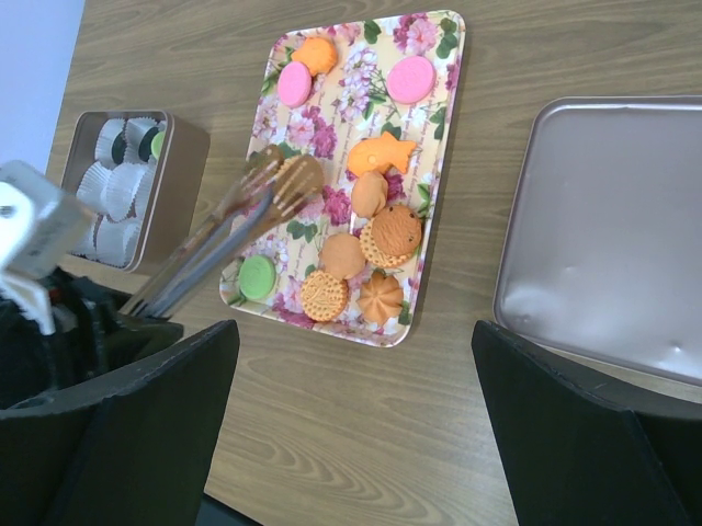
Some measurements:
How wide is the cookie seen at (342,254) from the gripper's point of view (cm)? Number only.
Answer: 4.1
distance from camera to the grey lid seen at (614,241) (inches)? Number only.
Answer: 11.6
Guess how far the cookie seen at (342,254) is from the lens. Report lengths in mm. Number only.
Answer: 371
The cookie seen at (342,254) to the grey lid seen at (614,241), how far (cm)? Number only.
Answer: 20.5
